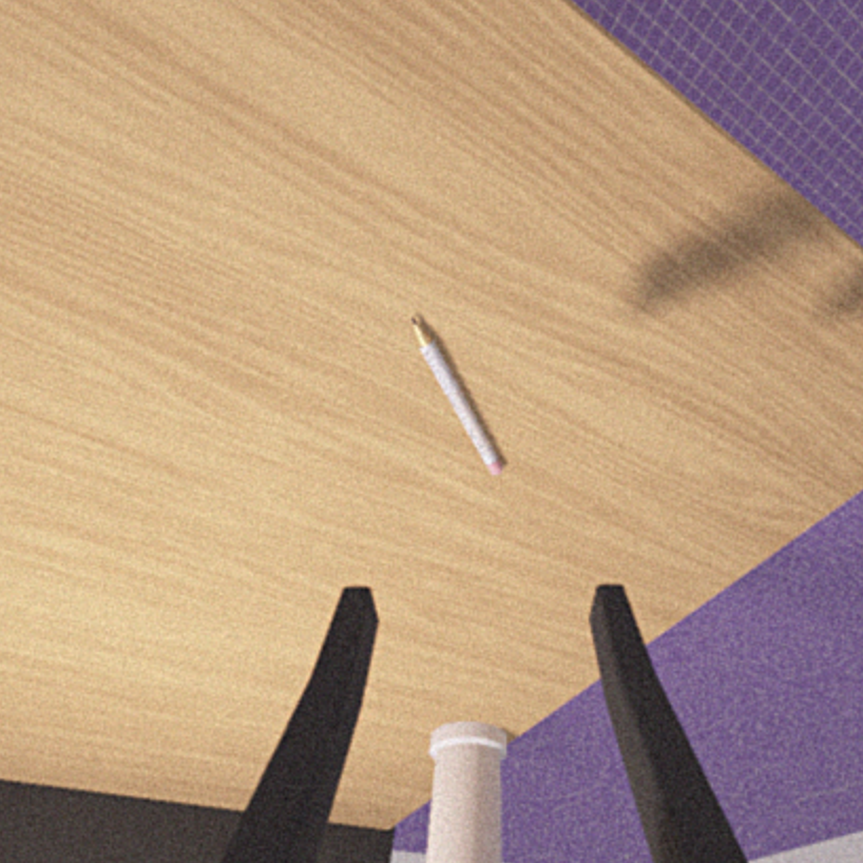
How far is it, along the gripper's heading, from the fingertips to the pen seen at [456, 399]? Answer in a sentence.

The forward distance from the fingertips along the gripper's axis to the pen seen at [456, 399] is 13.6 centimetres.

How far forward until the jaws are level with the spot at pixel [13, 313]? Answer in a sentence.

Along the gripper's pointing direction, the spot at pixel [13, 313] lies ahead of the fingertips by 14.7 centimetres.

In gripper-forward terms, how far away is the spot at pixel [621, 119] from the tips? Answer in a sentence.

In the pointing direction, the distance still to close between the jaws and the spot at pixel [621, 119] is 14.0 centimetres.

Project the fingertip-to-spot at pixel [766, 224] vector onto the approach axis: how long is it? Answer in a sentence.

Ignoring sideways offset, the spot at pixel [766, 224] is ahead of the fingertips along the gripper's axis by 13.9 centimetres.

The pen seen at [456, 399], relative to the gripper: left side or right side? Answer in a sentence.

To bring the tool in line with the pen seen at [456, 399], nudge it left.

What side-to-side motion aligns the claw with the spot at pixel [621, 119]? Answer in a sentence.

The left/right gap between the gripper fingers and the spot at pixel [621, 119] measures 5.5 centimetres to the right.

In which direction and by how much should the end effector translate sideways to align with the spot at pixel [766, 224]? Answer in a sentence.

The lateral offset of the spot at pixel [766, 224] from the gripper fingertips is 12.4 centimetres to the right.

